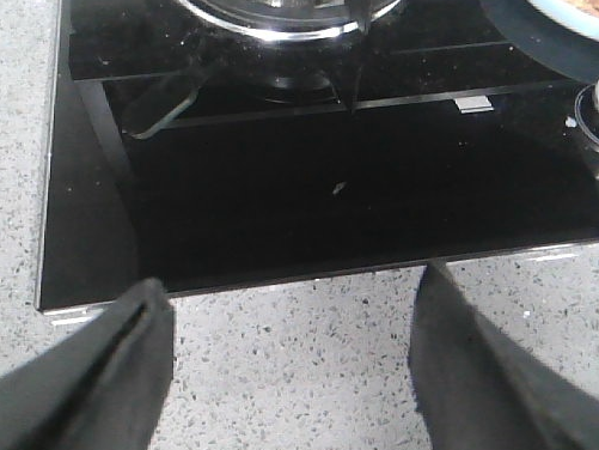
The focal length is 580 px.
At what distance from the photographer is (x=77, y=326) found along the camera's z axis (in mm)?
266

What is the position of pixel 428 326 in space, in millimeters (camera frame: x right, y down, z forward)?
(25, 20, 117)

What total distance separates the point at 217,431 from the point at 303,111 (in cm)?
17.2

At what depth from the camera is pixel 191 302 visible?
0.896 feet

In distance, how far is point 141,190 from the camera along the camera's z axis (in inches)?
11.76

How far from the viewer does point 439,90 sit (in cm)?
33.8

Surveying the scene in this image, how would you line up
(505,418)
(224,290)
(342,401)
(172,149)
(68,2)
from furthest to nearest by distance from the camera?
(68,2)
(172,149)
(224,290)
(342,401)
(505,418)

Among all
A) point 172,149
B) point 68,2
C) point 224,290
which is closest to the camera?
point 224,290

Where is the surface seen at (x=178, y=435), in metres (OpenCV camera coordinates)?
(-0.049, 0.085, 0.246)

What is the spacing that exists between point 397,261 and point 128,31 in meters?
0.21

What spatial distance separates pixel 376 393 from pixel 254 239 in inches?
3.55

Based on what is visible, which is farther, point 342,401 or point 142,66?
point 142,66

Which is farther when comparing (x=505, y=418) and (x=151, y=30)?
(x=151, y=30)

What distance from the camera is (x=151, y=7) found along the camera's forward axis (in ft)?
1.19

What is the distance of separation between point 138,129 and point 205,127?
36 millimetres

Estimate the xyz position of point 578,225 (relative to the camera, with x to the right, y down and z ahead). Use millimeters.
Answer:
(141, 0, 298)

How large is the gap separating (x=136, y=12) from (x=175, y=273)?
0.18m

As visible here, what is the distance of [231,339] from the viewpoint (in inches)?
10.47

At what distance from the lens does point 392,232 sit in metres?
0.29

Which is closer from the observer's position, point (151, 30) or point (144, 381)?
point (144, 381)

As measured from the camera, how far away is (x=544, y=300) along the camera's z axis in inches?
11.05

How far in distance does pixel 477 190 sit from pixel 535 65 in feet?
0.34

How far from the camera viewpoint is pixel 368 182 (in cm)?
30.6
